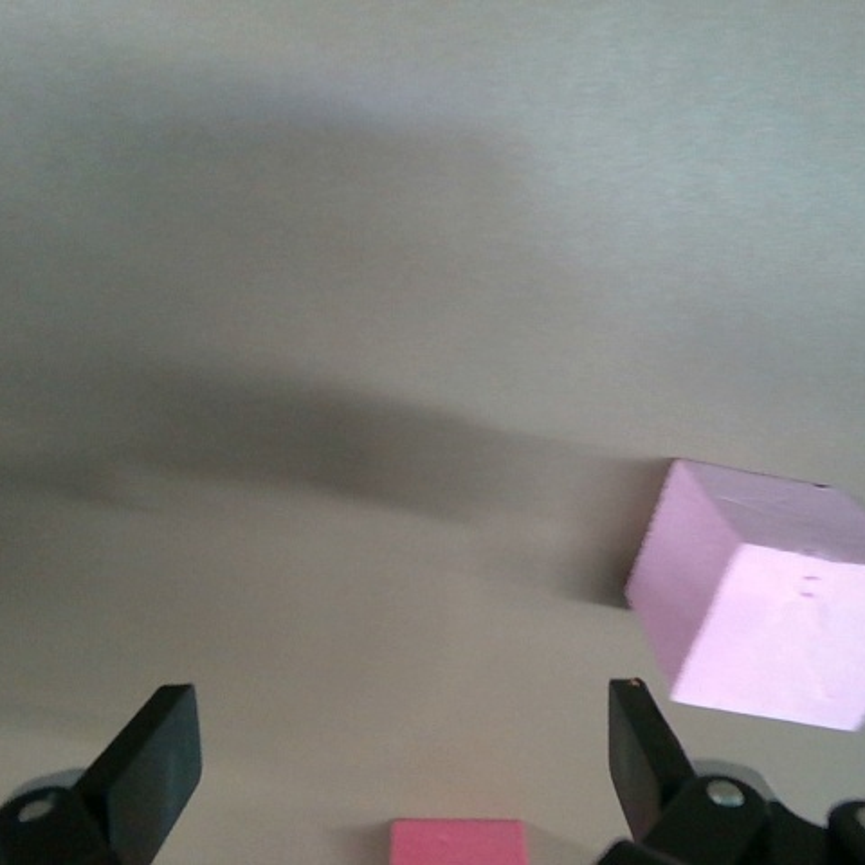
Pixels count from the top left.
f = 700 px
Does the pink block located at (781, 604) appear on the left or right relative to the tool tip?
right

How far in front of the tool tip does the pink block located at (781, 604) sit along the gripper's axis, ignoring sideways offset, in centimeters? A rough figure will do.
4

